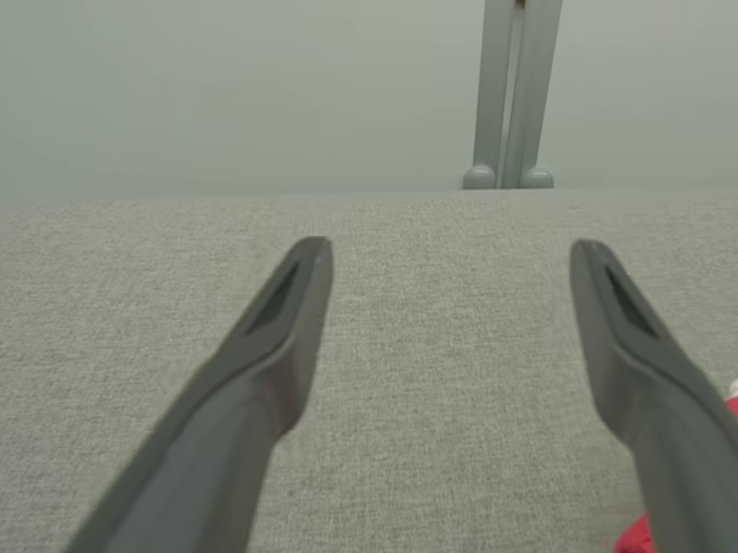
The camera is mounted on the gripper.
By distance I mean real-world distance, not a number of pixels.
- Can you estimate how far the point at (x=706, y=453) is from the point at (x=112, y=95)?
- 68.6 cm
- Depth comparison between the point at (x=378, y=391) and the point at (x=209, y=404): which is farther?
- the point at (x=378, y=391)
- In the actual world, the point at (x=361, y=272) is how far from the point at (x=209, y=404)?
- 22.9 cm
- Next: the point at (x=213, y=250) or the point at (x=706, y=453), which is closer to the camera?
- the point at (x=706, y=453)
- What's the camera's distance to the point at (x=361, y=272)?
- 30.2 cm
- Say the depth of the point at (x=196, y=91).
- 63.8 cm
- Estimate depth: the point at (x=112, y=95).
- 64.1 cm
